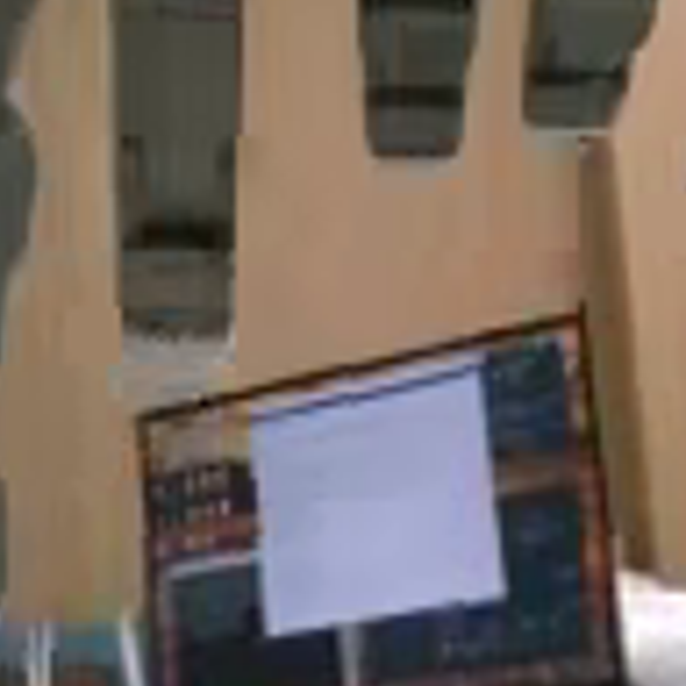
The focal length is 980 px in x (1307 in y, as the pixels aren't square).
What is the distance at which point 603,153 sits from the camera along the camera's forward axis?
2.713 metres

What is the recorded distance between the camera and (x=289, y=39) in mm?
2874

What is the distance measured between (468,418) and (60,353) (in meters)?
1.994

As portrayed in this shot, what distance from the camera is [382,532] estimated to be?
1094 mm

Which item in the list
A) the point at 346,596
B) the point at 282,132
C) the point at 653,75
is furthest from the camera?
the point at 282,132

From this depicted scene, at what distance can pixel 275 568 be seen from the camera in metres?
1.119

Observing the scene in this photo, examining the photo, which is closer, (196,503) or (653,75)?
(196,503)

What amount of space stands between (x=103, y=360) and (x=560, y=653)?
6.686 feet

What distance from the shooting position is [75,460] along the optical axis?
9.216 ft

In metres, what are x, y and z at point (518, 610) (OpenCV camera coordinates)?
(0.189, 0.219, 1.042)

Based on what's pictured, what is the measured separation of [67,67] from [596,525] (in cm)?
228.8

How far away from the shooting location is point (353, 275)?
279.5 cm

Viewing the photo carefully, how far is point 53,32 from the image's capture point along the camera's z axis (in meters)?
2.933

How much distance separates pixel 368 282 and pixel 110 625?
1.010 metres

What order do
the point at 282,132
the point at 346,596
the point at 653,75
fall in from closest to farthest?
the point at 346,596, the point at 653,75, the point at 282,132

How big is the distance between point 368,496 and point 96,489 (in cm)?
185.2

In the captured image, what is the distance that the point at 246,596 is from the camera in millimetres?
1121

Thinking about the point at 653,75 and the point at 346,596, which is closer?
the point at 346,596

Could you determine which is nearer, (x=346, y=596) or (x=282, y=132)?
(x=346, y=596)

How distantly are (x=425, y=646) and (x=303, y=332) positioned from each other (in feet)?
5.788

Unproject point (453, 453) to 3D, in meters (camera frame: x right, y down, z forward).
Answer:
(0.123, 0.094, 1.088)

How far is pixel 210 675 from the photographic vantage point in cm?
111.7

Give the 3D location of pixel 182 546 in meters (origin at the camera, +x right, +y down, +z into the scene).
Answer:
(-0.190, 0.183, 1.152)
